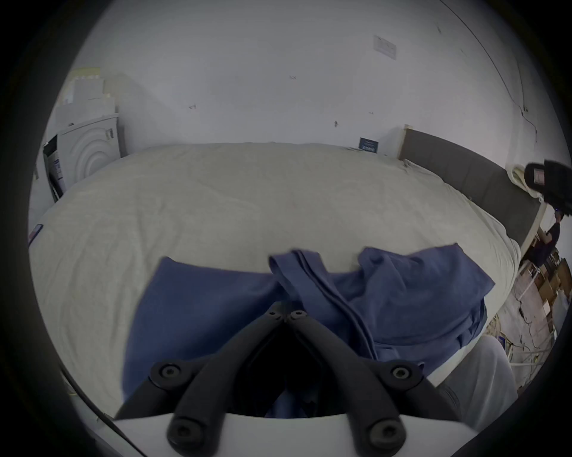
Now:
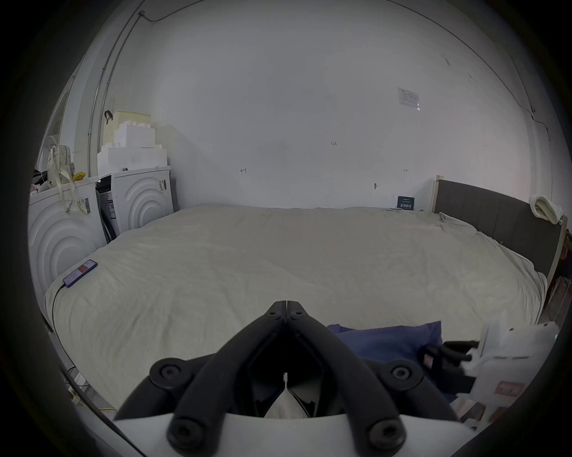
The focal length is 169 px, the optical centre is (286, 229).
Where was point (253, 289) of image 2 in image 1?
[166, 208]
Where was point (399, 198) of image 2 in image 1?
[362, 140]
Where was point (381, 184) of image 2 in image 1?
[342, 122]
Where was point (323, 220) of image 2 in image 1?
[272, 150]
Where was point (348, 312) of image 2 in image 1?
[273, 227]
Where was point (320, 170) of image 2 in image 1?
[275, 103]
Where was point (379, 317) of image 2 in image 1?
[316, 236]
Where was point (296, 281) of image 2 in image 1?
[217, 196]
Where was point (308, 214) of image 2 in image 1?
[257, 146]
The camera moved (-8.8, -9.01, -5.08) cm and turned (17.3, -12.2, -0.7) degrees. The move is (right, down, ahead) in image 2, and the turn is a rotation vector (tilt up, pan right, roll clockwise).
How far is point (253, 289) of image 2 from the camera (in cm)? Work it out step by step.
Same point in image 1: (166, 208)
Lens distortion: too large to triangulate
Estimated depth ~ 35.3 cm
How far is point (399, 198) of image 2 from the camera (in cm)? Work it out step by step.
Same point in image 1: (362, 140)
Lens distortion: too large to triangulate
Estimated depth ~ 115.1 cm
